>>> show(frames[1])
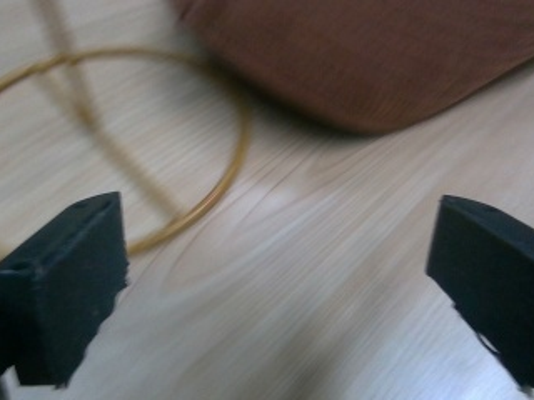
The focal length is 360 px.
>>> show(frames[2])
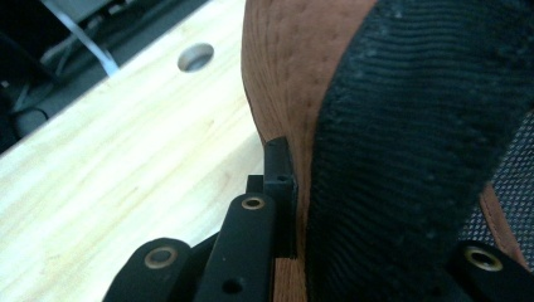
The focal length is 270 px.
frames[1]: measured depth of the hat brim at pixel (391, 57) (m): 0.185
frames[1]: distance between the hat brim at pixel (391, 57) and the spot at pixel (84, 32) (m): 0.215
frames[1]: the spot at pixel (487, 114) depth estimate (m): 0.217
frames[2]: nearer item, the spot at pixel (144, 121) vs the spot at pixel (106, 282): spot at pixel (106, 282)
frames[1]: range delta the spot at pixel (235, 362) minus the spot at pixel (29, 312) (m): 0.067
